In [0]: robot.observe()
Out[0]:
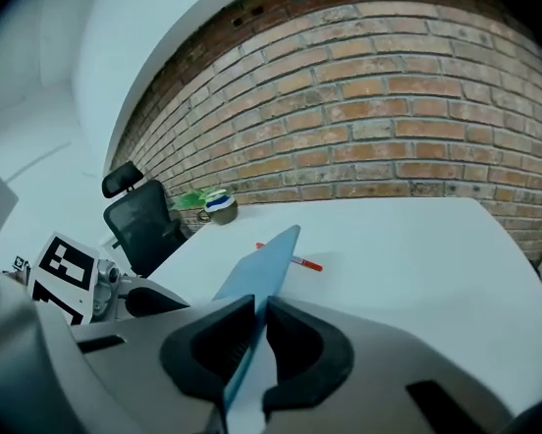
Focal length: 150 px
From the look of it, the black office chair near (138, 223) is 32.1in from the camera.
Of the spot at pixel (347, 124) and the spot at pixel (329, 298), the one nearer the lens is the spot at pixel (329, 298).
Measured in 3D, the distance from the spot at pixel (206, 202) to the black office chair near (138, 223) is 32.8in.
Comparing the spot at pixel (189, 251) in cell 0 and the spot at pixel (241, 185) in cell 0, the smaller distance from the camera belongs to the spot at pixel (189, 251) in cell 0.
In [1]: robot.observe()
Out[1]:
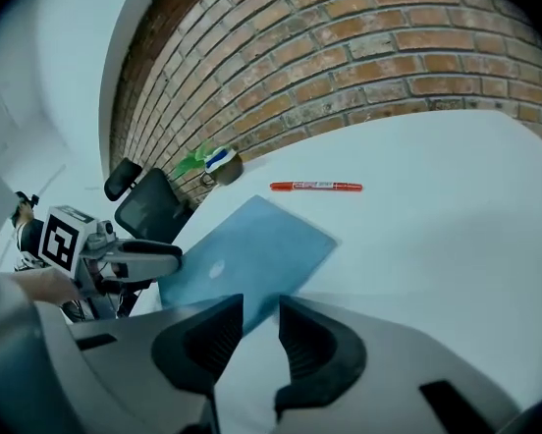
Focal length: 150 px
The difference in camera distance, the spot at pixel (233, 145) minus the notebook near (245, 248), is 16.3in.
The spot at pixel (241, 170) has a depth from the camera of 15.5in.
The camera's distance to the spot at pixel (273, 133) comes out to 18.7in.
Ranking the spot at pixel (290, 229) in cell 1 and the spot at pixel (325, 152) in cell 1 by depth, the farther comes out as the spot at pixel (325, 152) in cell 1.
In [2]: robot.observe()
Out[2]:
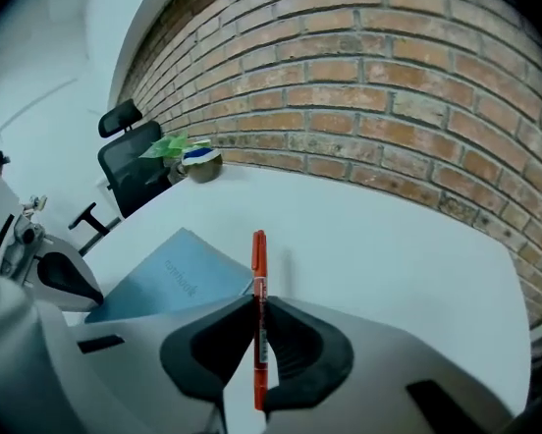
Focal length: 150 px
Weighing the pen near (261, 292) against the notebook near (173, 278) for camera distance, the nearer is the pen.
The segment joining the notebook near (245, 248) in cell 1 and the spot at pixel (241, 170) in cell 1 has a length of 11.8in.
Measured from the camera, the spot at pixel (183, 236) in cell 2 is 7.8in away.
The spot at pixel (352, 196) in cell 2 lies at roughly 9.6in from the camera.
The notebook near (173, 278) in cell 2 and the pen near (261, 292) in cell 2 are 4.4in apart.
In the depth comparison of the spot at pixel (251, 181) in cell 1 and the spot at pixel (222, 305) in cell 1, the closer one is the spot at pixel (222, 305) in cell 1.
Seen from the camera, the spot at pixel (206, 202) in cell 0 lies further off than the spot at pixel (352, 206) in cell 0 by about 2.9in.
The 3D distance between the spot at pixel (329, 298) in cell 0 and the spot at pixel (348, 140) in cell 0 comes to 16.4in.
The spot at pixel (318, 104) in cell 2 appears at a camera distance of 11.7in.
